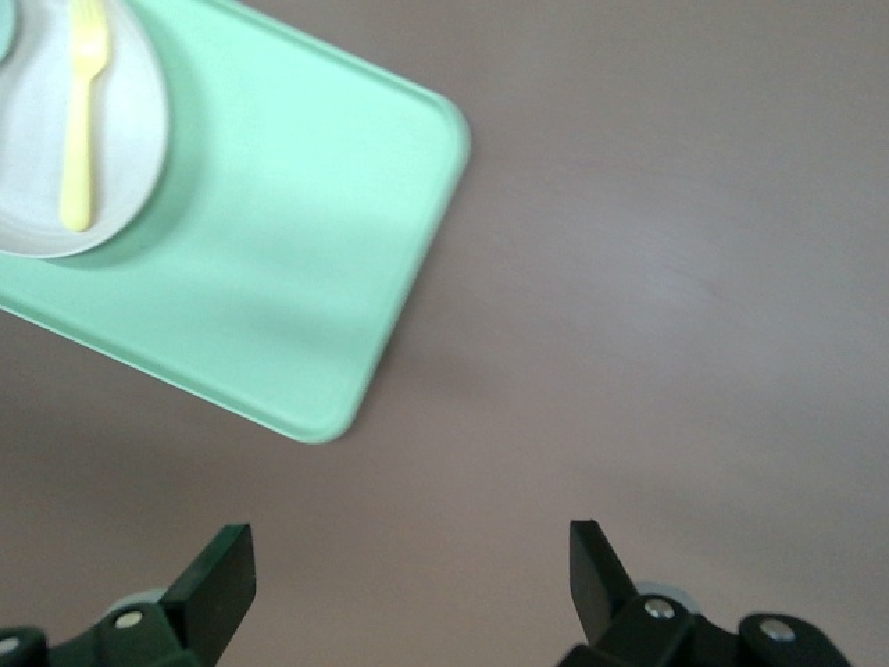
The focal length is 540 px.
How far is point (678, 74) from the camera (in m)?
0.35
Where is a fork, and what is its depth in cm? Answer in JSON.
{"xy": [90, 35], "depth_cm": 35.4}
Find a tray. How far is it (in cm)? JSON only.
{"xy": [254, 288], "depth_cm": 38.8}
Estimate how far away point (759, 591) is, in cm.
40.9
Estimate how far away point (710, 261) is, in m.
0.37
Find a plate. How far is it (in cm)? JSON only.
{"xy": [131, 110], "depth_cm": 36.5}
